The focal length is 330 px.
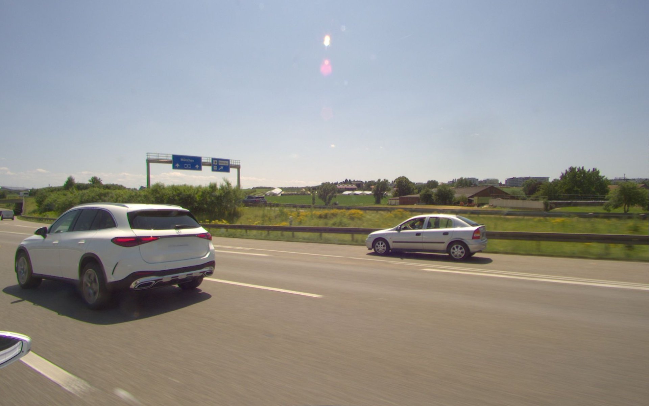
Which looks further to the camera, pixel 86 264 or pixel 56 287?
pixel 56 287

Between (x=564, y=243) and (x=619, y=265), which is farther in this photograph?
(x=564, y=243)

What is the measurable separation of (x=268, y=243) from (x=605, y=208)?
65.4 meters

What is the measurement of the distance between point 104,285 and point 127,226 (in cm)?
98

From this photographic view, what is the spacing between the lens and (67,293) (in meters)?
6.29

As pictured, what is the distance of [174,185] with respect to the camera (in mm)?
35852

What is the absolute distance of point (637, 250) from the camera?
12.1 m

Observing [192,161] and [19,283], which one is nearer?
[19,283]

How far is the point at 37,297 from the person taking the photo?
19.6 feet

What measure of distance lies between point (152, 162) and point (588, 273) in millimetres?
60976

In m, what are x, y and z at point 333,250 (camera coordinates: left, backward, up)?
(-0.33, -13.66, -1.63)

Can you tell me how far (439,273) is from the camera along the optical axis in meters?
8.38

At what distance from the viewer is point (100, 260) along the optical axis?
5023mm

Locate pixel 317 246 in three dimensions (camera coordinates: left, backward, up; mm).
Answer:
(343, -15255, -1653)

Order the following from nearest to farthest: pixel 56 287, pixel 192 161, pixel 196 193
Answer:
pixel 56 287 < pixel 196 193 < pixel 192 161

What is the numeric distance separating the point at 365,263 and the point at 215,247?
609 centimetres

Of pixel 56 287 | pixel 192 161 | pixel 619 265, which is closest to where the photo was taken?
pixel 56 287

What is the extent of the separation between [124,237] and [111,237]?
430 mm

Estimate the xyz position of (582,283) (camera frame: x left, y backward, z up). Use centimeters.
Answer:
(-563, -726, -156)

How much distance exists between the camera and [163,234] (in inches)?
177

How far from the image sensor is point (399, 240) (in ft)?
38.3

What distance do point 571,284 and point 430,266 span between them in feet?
10.7

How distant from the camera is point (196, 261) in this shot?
4.53 metres
